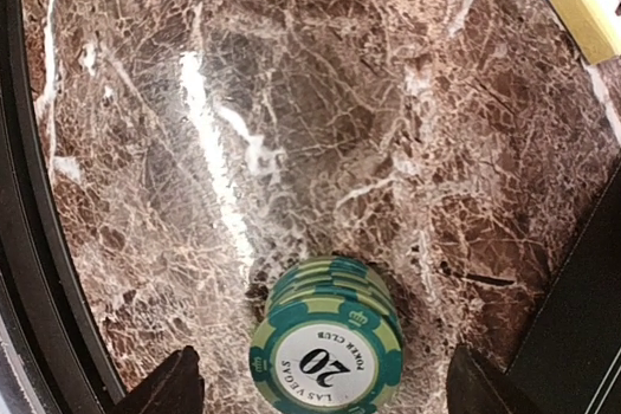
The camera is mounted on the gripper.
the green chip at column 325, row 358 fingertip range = 0.4 cm.
